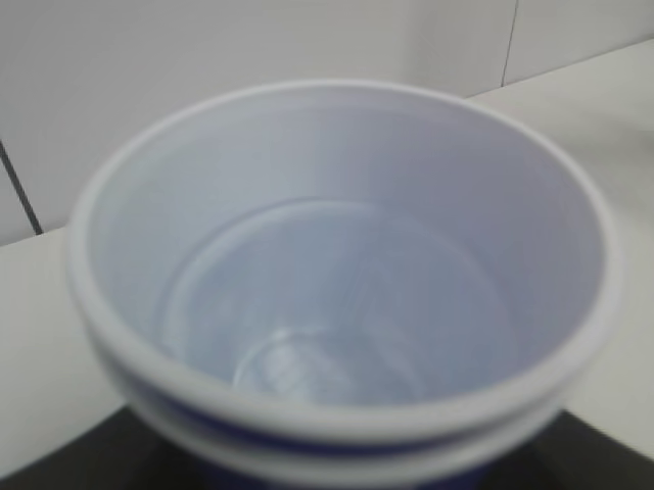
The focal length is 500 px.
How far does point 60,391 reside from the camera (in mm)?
198

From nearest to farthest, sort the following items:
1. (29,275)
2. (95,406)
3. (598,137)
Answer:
(95,406) < (29,275) < (598,137)

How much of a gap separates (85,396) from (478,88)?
0.35m

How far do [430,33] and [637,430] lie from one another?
0.28 meters

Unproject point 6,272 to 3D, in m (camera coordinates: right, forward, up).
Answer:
(-0.160, 0.254, -0.022)

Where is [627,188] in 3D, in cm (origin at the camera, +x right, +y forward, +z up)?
(17.6, 29.7, 2.3)

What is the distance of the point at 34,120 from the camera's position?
0.25 meters

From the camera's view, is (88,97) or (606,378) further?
(88,97)

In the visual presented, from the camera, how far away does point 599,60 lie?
469 millimetres

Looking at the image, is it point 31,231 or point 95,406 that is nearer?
point 95,406

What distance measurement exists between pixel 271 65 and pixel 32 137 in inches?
5.26

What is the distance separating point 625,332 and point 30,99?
0.29 metres

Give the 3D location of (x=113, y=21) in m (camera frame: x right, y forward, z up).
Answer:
(-0.103, 0.245, 0.100)

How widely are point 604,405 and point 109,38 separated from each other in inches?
10.53

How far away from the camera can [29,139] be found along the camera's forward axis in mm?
250

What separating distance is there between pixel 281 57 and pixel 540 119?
0.647 feet

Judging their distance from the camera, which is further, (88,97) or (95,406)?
(88,97)

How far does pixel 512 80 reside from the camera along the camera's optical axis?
422 millimetres

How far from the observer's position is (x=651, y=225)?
268mm

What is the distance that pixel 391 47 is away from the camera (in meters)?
0.34

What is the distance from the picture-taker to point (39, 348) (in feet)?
0.70

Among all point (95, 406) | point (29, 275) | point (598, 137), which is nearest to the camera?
point (95, 406)

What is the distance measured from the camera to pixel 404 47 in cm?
34.8
